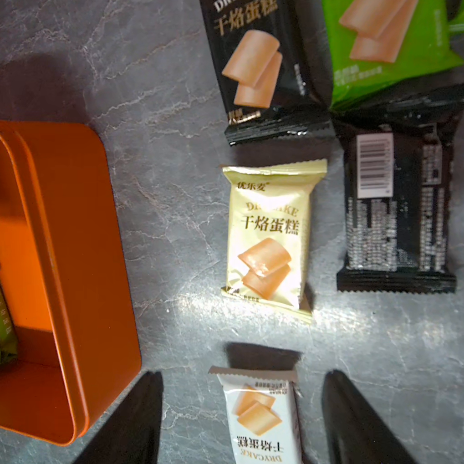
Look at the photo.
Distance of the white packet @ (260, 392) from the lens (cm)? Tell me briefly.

Roughly 18.6 centimetres from the viewpoint.

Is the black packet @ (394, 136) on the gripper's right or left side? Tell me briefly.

Easy: right.

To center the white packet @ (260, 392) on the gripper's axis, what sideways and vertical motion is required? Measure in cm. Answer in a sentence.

The alignment correction needed for the white packet @ (260, 392) in the tool frame is 1.2 centimetres right and 8.4 centimetres down.

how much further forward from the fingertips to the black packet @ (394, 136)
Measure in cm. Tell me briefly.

Looks like 7.3 centimetres.

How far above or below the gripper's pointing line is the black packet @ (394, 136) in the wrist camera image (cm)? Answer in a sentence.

Shift 5.7 centimetres up to line up.

